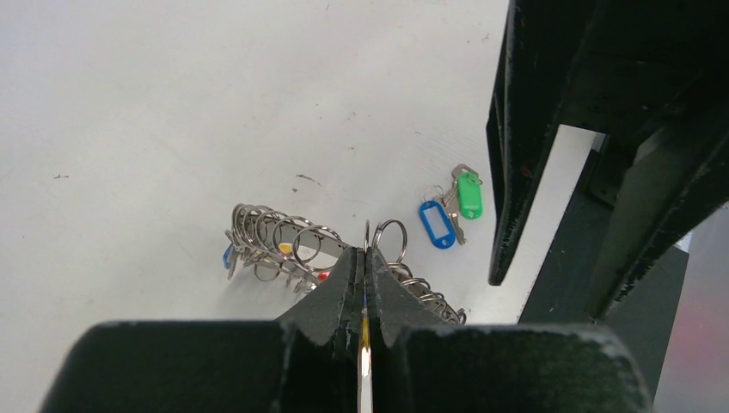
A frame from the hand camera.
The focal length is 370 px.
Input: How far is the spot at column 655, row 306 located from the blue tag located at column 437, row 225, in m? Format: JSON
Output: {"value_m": 0.225}
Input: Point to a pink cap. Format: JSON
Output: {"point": null}
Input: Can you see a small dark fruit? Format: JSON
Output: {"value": false}
